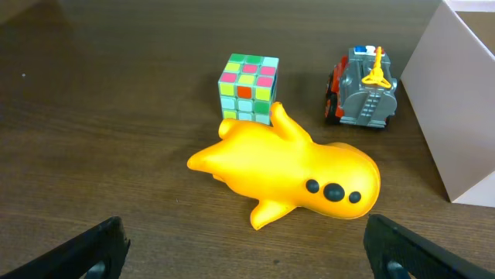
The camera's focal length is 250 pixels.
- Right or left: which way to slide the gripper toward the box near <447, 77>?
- right
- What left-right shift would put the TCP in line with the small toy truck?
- right: 103 millimetres
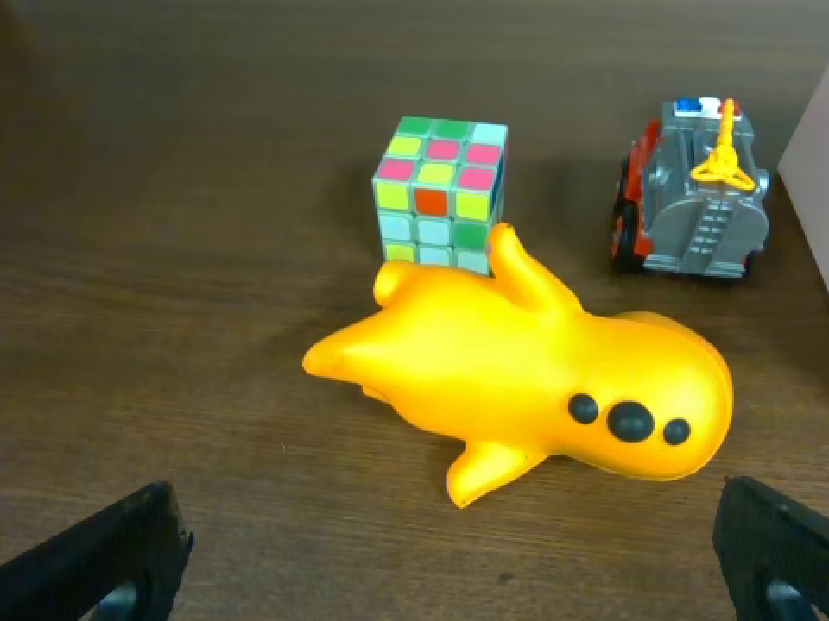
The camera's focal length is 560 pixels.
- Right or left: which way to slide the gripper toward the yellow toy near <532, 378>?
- right
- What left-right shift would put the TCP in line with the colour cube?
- left: 7 millimetres
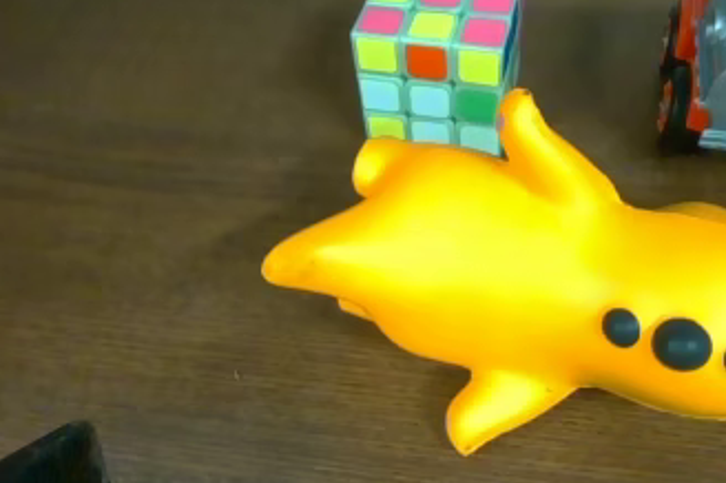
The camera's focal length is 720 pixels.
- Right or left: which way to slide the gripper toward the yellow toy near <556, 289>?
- right
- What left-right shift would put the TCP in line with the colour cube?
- left: 7 millimetres
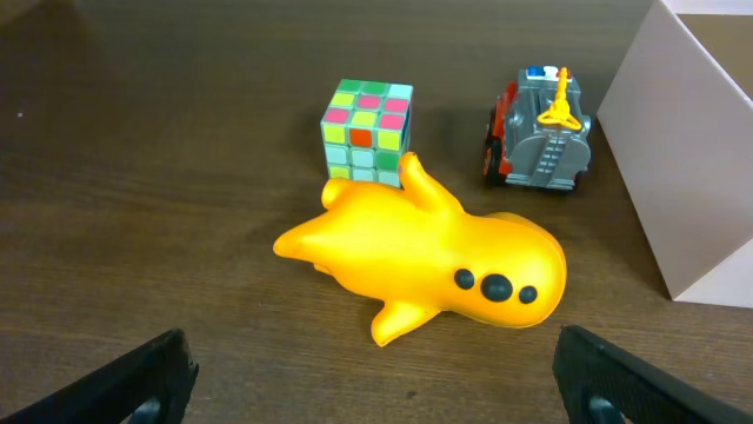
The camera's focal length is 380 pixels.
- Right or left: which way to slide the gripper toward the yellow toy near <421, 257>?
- right
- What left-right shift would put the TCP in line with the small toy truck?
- right: 97 millimetres
